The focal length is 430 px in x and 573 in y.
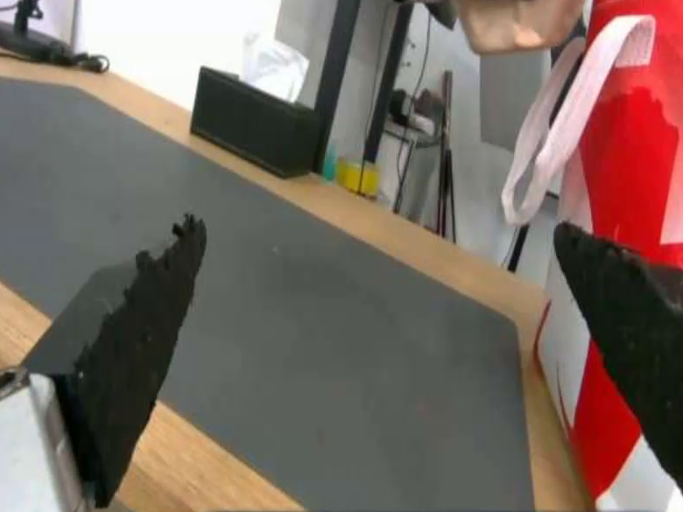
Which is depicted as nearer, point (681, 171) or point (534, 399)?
point (681, 171)

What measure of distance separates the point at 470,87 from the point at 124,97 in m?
2.40

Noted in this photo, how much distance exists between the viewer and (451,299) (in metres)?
0.54

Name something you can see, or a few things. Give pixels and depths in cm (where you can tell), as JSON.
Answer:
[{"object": "bowl", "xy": [538, 0]}, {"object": "bag", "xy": [678, 138], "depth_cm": 23.7}]

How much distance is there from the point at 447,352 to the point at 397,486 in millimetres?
173

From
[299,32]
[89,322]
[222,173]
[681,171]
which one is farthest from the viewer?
[299,32]

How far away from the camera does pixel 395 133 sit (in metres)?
2.02

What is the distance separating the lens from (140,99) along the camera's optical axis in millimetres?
874

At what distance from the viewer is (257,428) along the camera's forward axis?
0.882 ft

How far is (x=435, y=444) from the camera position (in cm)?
31.5

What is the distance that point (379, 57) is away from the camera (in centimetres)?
133.6

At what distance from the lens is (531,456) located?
0.34 m

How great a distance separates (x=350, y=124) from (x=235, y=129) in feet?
1.95

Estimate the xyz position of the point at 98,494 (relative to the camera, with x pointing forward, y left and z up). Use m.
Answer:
(0.086, 0.048, -0.035)

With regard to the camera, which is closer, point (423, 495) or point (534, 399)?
point (423, 495)

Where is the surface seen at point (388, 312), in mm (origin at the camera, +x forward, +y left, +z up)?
(446, -49, -44)

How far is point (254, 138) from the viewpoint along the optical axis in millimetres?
761

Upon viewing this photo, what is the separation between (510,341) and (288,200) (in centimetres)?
35.4
